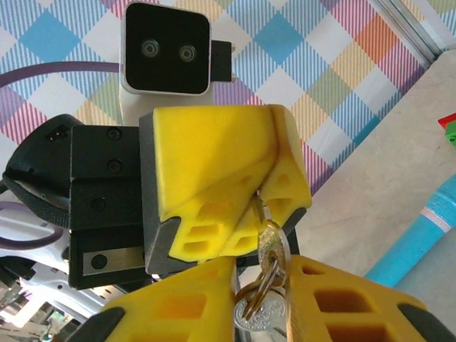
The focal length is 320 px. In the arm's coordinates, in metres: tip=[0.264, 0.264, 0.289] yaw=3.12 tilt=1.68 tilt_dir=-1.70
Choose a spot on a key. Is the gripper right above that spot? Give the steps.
Key: pixel (267, 237)
Spot straight below the gripper: (260, 272)
Gap right in the image ≈ 0.011 m
Gap up in the image ≈ -0.003 m
Image right, in the arm's axes = (cos(yaw), sin(yaw)) = (cos(3.12), sin(3.12)) = (-1.000, 0.022)
Image up, in the arm's axes = (-sin(yaw), cos(yaw)) = (-0.022, -1.000)
Move = gap right × image right + gap up × image up = 0.011 × (-1.000, 0.022) + (-0.003) × (-0.022, -1.000) = (-0.011, 0.003) m
Target = tip + move = (0.264, 0.264) + (-0.011, 0.003) = (0.253, 0.267) m
Length of the move = √((-0.011)² + 0.003²) = 0.011 m
Lined up (within 0.02 m)? 0.011 < 0.02, so yes
